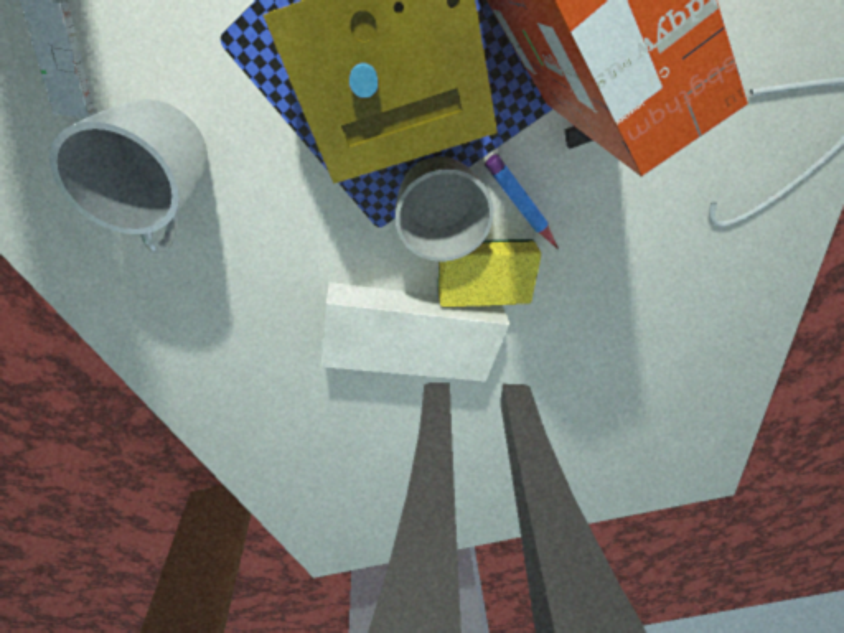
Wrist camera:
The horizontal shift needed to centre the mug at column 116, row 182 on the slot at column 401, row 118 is 9 inches.
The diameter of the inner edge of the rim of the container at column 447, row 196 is 3 inches.
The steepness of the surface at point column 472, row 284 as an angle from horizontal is 0°.
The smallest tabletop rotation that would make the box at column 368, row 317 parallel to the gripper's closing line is 12°.
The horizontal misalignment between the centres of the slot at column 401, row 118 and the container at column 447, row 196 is 4 inches.
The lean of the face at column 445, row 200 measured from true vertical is 90°.
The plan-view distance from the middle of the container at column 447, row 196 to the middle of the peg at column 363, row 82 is 6 inches.
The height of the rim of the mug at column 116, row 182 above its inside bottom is 4 inches.
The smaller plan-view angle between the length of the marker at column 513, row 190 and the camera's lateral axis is 50°.
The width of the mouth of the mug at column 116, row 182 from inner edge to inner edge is 3 inches.
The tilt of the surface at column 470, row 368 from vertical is 90°.
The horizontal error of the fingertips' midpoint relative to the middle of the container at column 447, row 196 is 5 inches.
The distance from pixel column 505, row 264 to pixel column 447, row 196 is 4 inches.
